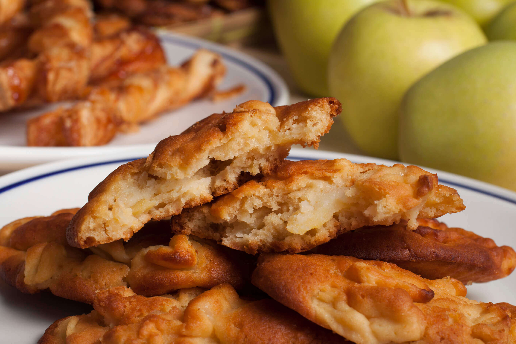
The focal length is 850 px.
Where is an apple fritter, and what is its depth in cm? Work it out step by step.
Location: (318, 204)
Endpoints: (173, 225), (454, 189)
Span in pixels = √((454 - 173)² + (225 - 189)²) = 283 px
Real span ≈ 9.2 cm
Distance from the camera = focal length · real span / span in pixels = 850 · 9.2 / 283 = 27.6 cm
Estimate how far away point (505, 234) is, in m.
0.328
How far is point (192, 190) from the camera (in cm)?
27.6
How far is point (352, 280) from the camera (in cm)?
26.8
